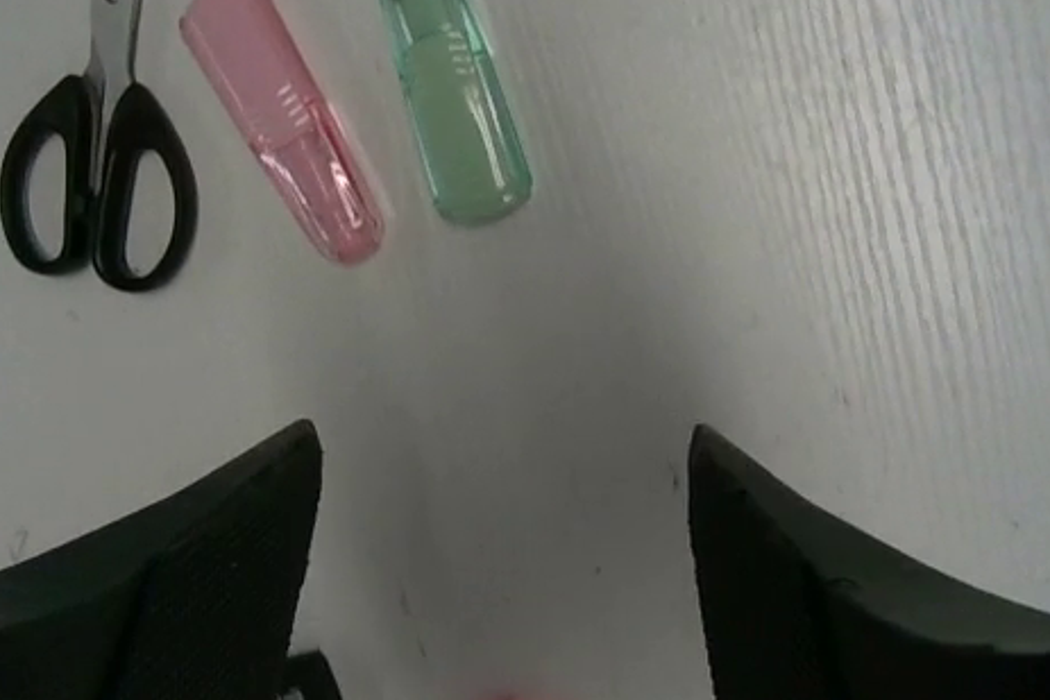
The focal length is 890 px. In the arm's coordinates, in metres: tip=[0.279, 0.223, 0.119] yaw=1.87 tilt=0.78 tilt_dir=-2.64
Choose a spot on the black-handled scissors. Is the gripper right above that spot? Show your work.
Black-handled scissors: at (107, 116)
Going straight down, the gripper lands at: (587, 356)
Error right in the image ≈ -0.147 m
Error up in the image ≈ 0.069 m
Image right, in the arm's axes = (cos(yaw), sin(yaw)) = (cos(1.87), sin(1.87)) = (-0.295, 0.956)
Image up, in the arm's axes = (-sin(yaw), cos(yaw)) = (-0.956, -0.295)
Move = error right × image right + error up × image up = -0.147 × (-0.295, 0.956) + 0.069 × (-0.956, -0.295) = (-0.023, -0.161) m
Target = tip + move = (0.279, 0.223) + (-0.023, -0.161) = (0.256, 0.062) m
Distance to move = √((-0.023)² + (-0.161)²) = 0.163 m
Lined up (within 0.02 m)? 0.163 ≥ 0.02, so no
